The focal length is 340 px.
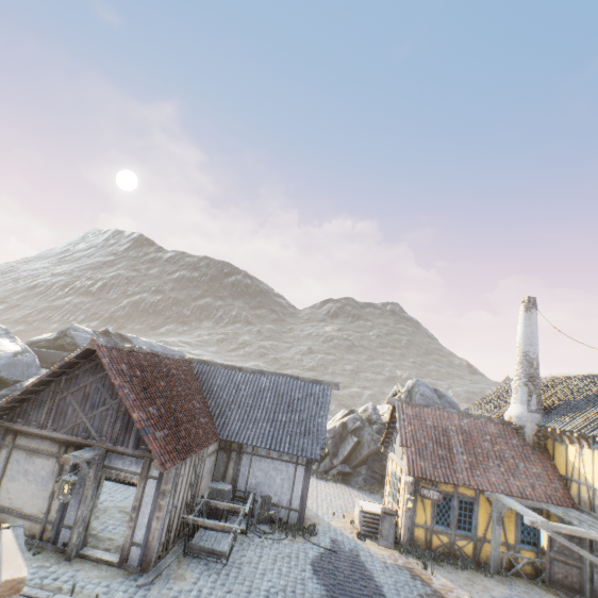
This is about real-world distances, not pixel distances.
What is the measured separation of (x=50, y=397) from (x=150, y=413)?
3.20 metres

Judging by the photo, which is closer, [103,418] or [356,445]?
[103,418]

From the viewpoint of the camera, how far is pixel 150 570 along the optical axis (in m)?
9.22

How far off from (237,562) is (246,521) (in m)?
2.77

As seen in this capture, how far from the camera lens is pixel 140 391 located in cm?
1042

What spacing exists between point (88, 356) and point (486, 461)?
54.1ft

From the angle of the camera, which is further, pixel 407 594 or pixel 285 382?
pixel 285 382

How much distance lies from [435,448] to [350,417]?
998cm

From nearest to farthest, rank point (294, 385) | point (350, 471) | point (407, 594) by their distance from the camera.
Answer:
point (407, 594)
point (294, 385)
point (350, 471)

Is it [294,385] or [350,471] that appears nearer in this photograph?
[294,385]

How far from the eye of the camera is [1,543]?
457 centimetres

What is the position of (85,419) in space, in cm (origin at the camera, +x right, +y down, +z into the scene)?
(-644, 369, 994)

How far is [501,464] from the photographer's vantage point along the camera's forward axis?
1513cm

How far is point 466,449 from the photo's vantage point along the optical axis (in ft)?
51.2

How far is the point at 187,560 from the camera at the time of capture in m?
10.2

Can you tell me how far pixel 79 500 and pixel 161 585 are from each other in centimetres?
339

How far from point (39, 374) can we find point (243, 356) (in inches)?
2113

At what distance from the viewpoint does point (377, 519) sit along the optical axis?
49.8 feet

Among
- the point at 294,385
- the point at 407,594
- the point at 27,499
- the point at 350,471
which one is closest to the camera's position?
the point at 27,499

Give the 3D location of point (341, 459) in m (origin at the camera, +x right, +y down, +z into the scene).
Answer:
(2.77, 10.91, 22.88)

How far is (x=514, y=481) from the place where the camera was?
14.4 m

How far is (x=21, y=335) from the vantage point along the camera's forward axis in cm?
7549

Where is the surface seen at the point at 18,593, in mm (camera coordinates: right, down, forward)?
(-3432, 3615, 3963)
